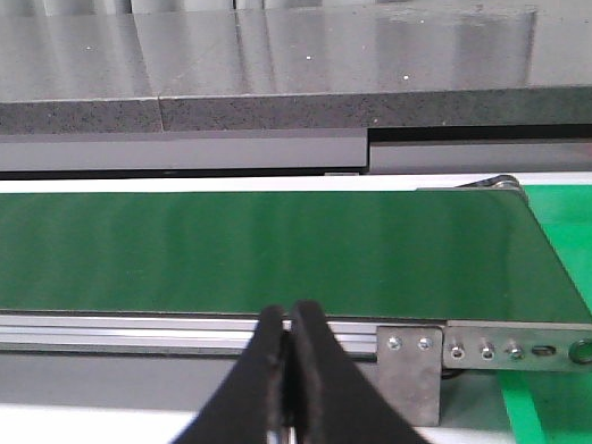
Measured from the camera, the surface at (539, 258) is 34cm away.
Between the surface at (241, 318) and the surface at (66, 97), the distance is 42cm.
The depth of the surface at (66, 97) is 60cm.
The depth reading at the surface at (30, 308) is 32cm.
